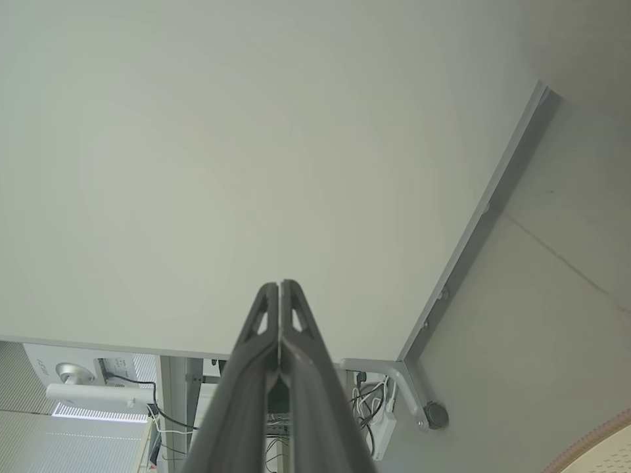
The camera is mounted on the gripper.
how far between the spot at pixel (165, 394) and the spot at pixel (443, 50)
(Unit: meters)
1.146 meters
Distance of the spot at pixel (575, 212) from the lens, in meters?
0.604 meters
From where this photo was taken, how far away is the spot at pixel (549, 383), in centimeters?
58.6 centimeters
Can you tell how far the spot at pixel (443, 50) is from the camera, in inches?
22.8 inches
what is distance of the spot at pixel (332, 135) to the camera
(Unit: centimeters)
61.4 centimeters
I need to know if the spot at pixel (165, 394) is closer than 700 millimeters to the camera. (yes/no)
No
